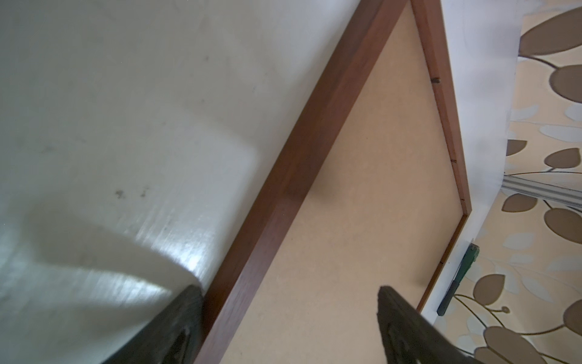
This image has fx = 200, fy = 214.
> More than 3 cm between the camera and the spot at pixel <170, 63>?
yes
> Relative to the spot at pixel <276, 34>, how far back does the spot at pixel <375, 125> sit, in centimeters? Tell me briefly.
Depth difference is 5 cm.
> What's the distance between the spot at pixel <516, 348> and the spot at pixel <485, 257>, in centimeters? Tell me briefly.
That's roughly 23 cm.
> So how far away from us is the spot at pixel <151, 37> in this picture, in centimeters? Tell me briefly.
Estimated at 6 cm.
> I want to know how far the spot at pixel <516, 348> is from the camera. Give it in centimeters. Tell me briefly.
57 cm, roughly.
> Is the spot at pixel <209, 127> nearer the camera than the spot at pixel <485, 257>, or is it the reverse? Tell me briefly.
Closer: the spot at pixel <209, 127>
